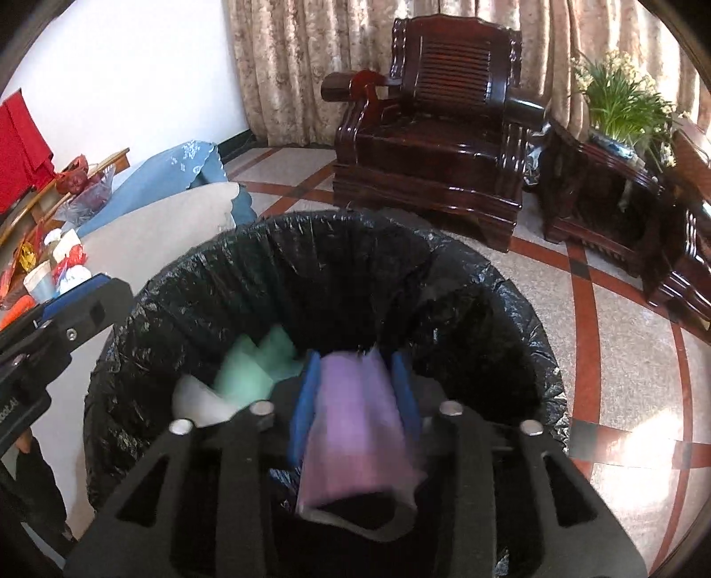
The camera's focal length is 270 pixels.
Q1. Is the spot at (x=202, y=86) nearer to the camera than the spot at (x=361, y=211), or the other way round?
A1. the spot at (x=361, y=211)

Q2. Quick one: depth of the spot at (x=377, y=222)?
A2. 0.216 metres

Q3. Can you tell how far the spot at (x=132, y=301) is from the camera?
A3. 0.185 metres

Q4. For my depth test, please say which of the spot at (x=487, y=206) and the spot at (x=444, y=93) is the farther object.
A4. the spot at (x=444, y=93)

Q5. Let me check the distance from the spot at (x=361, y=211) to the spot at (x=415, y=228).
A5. 0.051 metres

